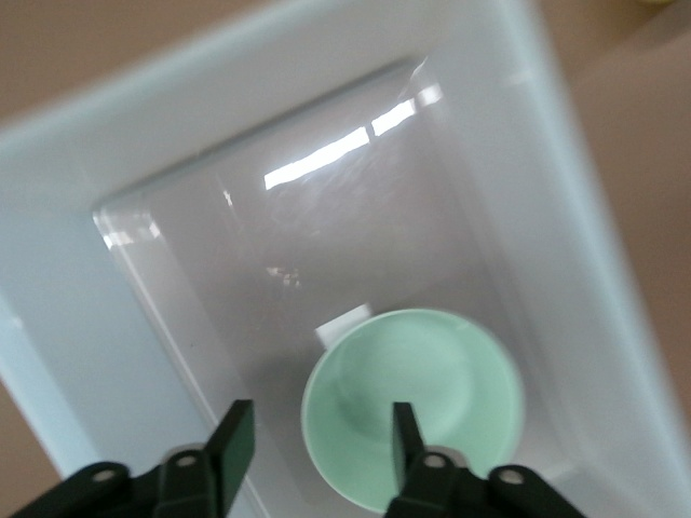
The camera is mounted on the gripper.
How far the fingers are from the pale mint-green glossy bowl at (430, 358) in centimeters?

It measures 13.2cm.

